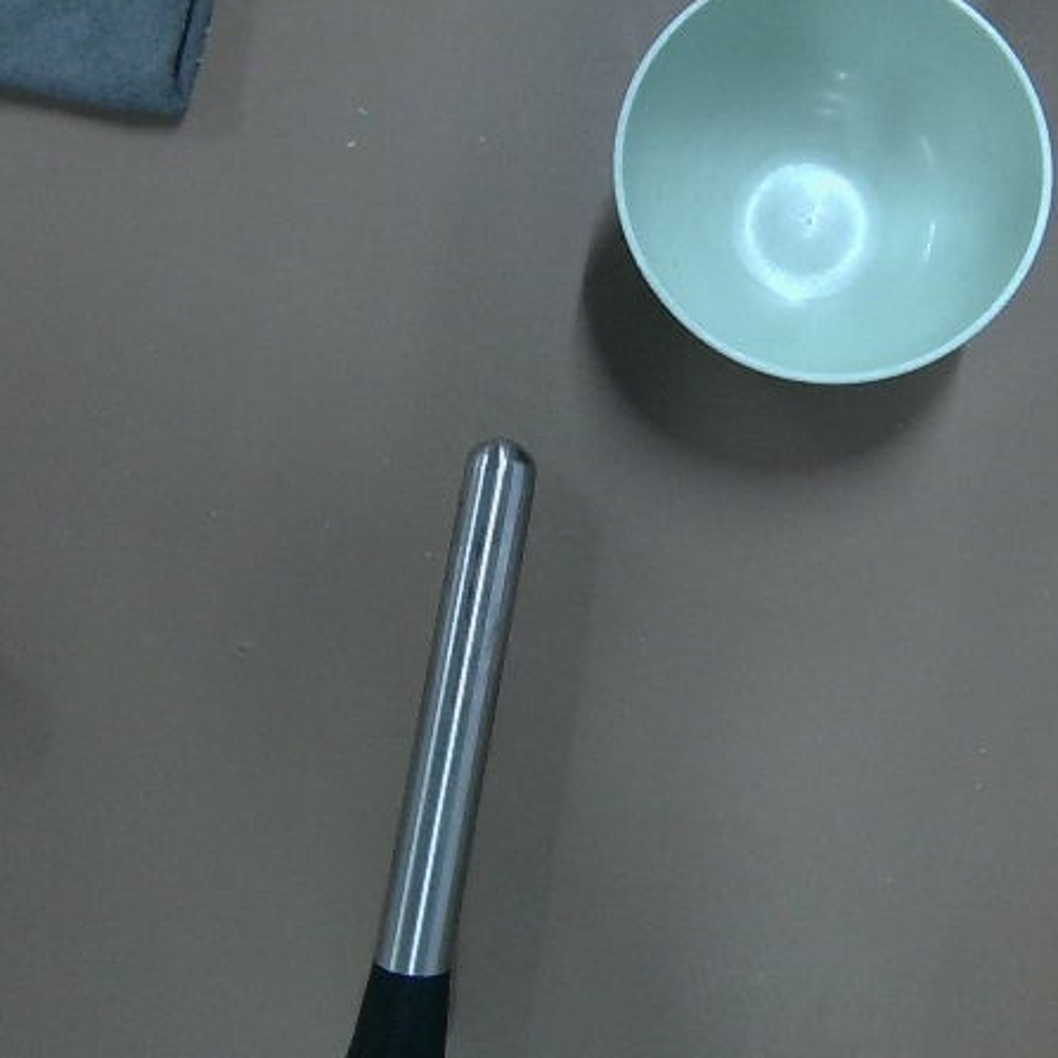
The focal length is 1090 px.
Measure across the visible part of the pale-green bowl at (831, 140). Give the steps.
Actual size ≈ 13.3 cm
Opposite edges: (678, 17), (984, 323)
Size in pixels = √((984 − 678)² + (323 − 17)²) = 433 px
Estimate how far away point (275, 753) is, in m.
0.372
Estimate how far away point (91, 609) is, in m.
0.376
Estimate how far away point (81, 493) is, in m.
0.380
